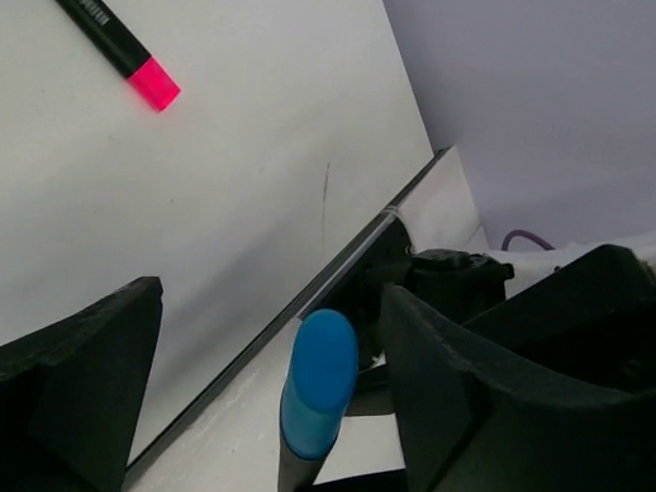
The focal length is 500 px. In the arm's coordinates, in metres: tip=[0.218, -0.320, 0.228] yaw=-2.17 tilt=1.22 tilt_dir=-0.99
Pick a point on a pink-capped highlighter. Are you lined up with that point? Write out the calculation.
Pink-capped highlighter: pixel (86, 9)
Going straight down, the gripper lands at: (18, 304)
Offset right in the picture ≈ 0.015 m
Offset up in the picture ≈ 0.192 m
Picture right, in the arm's axes = (cos(yaw), sin(yaw)) = (cos(-2.17), sin(-2.17)) = (-0.564, -0.826)
Picture up, in the arm's axes = (-sin(yaw), cos(yaw)) = (0.826, -0.564)
Move = offset right × picture right + offset up × picture up = 0.015 × (-0.564, -0.826) + 0.192 × (0.826, -0.564) = (0.150, -0.121) m
Goal = tip + move = (0.218, -0.320) + (0.150, -0.121) = (0.368, -0.441) m
Length of the move = √(0.150² + (-0.121)²) = 0.193 m
Lined up (within 0.02 m)? 0.193 ≥ 0.02, so no
